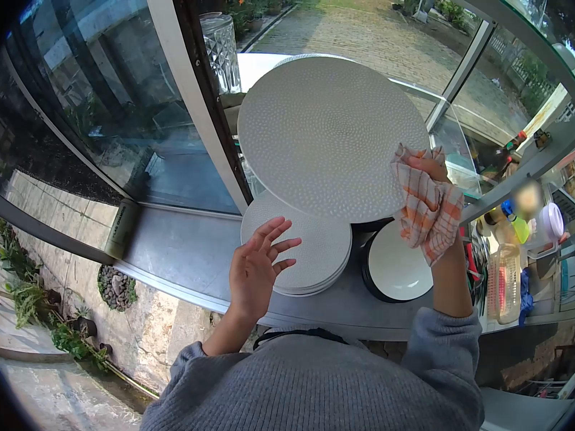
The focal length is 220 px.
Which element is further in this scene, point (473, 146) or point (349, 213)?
point (473, 146)

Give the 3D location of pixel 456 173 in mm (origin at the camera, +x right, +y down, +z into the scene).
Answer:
(592, -147, 606)

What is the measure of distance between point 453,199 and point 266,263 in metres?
0.242

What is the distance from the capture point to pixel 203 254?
1.733 feet

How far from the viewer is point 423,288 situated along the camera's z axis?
0.368 m

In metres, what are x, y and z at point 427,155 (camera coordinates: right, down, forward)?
(0.143, -0.061, 0.189)

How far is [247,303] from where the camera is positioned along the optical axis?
0.253 m

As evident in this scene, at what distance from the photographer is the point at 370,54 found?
10.536 ft

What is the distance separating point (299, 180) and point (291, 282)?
0.811ft

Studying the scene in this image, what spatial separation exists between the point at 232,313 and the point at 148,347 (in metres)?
1.926

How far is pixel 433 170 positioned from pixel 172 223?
0.590 m

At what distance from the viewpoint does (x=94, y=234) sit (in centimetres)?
197.1

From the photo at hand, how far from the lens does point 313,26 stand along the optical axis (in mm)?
3960

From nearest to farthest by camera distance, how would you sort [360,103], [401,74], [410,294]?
[360,103] < [410,294] < [401,74]

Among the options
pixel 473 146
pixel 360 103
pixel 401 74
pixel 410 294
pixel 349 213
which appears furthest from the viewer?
pixel 401 74

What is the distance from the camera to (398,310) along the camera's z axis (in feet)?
1.556

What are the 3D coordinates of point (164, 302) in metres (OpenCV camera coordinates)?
(-1.032, 0.720, 1.534)

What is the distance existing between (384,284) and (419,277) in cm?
7.6

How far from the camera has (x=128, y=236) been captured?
522 mm

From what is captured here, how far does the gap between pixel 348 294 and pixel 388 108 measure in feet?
1.356

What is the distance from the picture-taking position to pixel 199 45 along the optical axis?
0.144 metres
